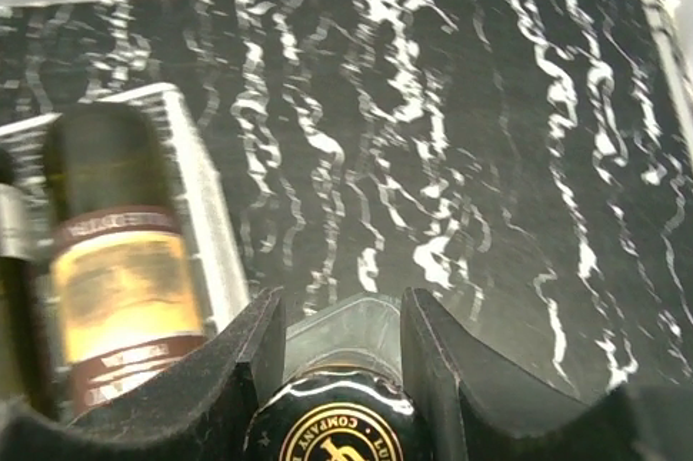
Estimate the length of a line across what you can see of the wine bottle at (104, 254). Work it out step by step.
Physical size ≈ 6.8 cm
Opposite edges: (52, 263), (183, 241)
Size in the image = √((183 − 52)² + (263 − 241)²) = 133 px
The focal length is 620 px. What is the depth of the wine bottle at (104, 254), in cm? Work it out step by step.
Depth = focal length × physical size / size in the image = 620 × 6.8 / 133 = 31.7 cm
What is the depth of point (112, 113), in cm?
36.2
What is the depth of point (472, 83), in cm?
56.4
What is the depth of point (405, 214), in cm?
51.9
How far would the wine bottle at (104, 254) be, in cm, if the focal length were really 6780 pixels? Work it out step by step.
Depth = focal length × physical size / size in the image = 6780 × 6.8 / 133 = 346.6 cm
